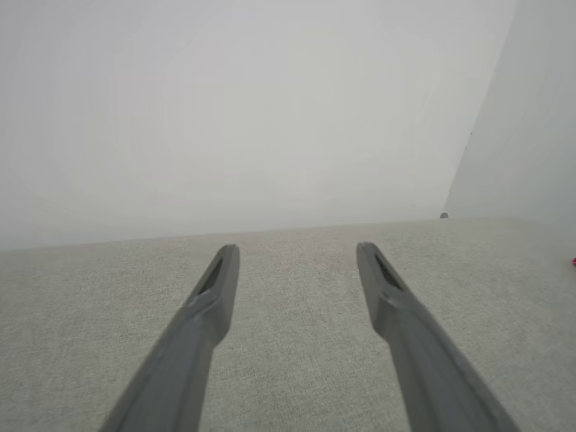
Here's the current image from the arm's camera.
farther from lens, pixel (381,313) or pixel (534,165)	Pixel (534,165)
pixel (190,213) distance to camera	21 inches
closest between pixel (525,149) and pixel (198,194)	Pixel (198,194)
camera range to pixel (367,36)	19 inches
distance from camera to pixel (148,317)	10 inches
